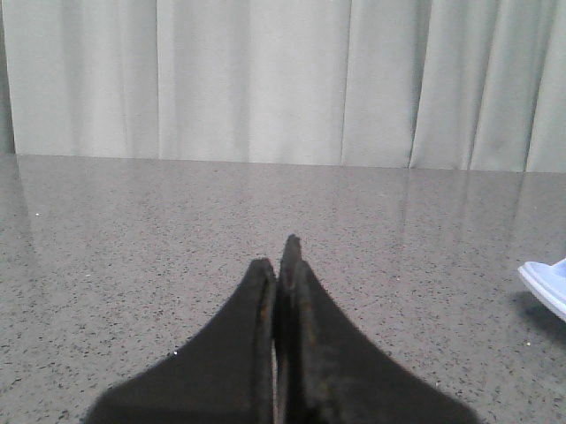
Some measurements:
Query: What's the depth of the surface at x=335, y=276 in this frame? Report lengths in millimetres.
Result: about 367 mm
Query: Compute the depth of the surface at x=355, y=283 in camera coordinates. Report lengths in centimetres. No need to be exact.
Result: about 36 cm
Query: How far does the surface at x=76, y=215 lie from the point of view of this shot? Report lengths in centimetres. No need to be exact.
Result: about 49 cm
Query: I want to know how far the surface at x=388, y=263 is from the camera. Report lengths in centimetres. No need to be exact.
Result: about 39 cm
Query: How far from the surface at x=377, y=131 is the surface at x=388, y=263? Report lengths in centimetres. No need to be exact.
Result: about 39 cm
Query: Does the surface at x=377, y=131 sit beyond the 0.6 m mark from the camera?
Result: yep
